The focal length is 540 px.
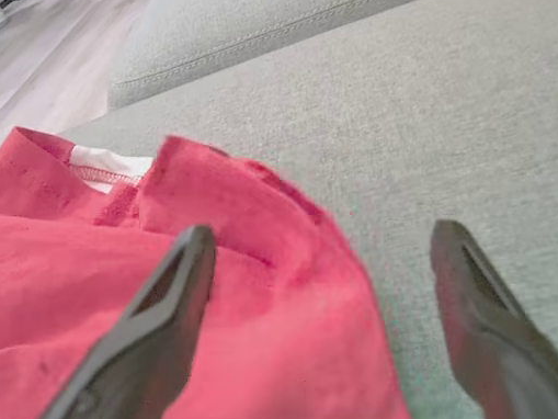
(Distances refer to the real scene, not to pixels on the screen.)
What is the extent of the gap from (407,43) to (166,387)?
0.24 meters

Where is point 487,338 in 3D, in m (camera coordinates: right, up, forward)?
(0.029, -0.018, 0.074)

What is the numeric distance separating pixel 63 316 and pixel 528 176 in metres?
0.15

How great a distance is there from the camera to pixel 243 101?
29.6cm

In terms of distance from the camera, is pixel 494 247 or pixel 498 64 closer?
pixel 494 247

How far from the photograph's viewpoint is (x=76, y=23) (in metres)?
2.46

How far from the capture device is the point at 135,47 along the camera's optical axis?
0.59 metres

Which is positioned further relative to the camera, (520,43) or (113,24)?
(113,24)

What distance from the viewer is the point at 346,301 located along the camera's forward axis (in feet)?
0.48

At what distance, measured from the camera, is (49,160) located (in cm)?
25.0

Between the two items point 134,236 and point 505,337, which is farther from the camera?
point 134,236

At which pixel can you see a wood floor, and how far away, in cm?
(30, 77), 205.0 cm

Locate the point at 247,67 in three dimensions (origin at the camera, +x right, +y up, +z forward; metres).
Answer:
(-0.020, 0.091, 0.344)

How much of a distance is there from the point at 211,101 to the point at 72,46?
2055mm

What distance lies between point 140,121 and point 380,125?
0.17 meters

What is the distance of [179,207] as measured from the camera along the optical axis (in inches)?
7.18

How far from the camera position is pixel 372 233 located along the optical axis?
0.18m

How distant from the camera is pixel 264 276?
0.553ft
